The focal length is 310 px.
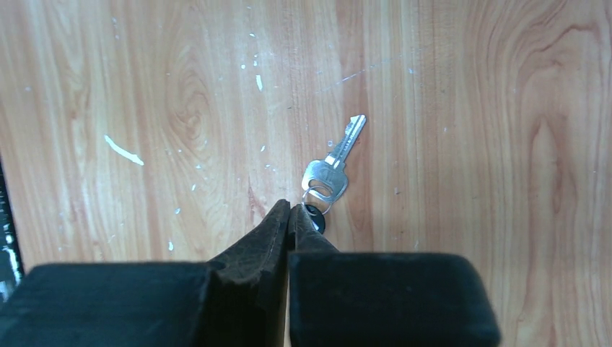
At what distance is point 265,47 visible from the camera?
0.18 metres

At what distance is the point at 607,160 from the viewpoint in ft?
0.48

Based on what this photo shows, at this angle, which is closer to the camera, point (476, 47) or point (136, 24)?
point (476, 47)

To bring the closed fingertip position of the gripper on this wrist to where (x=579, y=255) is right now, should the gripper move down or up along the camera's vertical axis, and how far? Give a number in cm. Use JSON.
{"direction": "down", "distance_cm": 2.5}

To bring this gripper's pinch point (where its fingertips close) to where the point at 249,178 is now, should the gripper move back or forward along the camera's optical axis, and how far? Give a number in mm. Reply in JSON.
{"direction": "forward", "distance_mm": 41}

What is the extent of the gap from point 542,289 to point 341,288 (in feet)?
0.61

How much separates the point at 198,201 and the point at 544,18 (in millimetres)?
211

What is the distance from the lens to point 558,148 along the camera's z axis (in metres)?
0.15

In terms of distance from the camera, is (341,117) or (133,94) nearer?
(341,117)

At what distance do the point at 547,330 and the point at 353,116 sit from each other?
156 millimetres

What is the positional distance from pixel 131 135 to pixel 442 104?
7.55 inches

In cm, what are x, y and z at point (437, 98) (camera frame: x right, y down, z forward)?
(7.0, -3.8, 16.0)

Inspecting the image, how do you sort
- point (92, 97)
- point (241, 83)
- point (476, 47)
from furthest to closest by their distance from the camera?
point (92, 97) → point (241, 83) → point (476, 47)

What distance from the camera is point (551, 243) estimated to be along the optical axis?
0.16 meters

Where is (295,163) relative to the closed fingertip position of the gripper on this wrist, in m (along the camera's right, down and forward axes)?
(0.002, -0.023, 0.033)

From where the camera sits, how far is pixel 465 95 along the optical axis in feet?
0.51

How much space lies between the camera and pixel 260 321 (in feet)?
0.21

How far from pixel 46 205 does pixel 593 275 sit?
350 millimetres

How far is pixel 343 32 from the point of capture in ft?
0.54

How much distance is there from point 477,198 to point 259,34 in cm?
15.0

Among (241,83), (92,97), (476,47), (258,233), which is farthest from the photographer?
(92,97)

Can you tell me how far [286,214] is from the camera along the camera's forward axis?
13.5 cm

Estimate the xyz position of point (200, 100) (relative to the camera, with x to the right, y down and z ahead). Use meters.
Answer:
(-0.062, -0.044, 0.189)

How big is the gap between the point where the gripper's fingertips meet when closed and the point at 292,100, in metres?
0.07

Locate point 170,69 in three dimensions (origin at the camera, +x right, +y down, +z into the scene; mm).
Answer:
(-82, -63, 191)

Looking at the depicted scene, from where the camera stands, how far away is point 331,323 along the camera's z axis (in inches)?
1.18

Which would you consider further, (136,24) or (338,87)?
(136,24)
